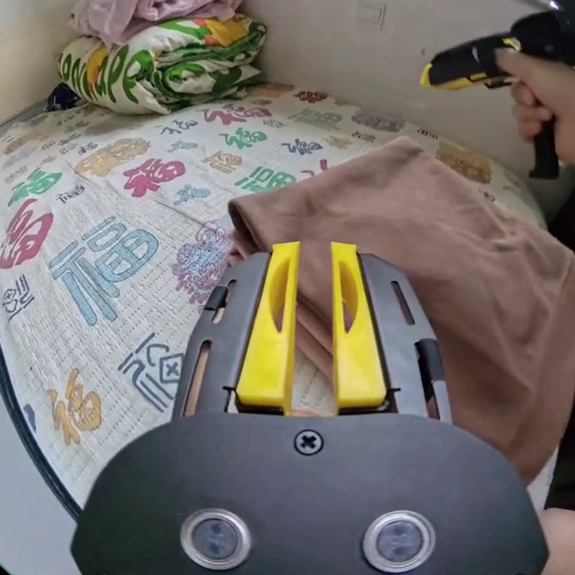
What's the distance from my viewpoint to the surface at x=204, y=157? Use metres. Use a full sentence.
The distance from the camera to the surface at x=204, y=157 is 0.556 metres.
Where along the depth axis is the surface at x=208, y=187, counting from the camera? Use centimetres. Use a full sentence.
In this image, the depth of the surface at x=208, y=187 is roughly 48.0 centimetres.
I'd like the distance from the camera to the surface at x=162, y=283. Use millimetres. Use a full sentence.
The z-distance from the camera to the surface at x=162, y=283 is 343 millimetres.
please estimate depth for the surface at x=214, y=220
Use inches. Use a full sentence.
From where the picture was taken, the surface at x=214, y=220 is about 16.6 inches away.
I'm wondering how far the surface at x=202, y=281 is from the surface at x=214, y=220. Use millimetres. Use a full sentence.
The distance from the surface at x=214, y=220 to the surface at x=202, y=281 is 128 millimetres.
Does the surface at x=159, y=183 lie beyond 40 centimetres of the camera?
Yes.
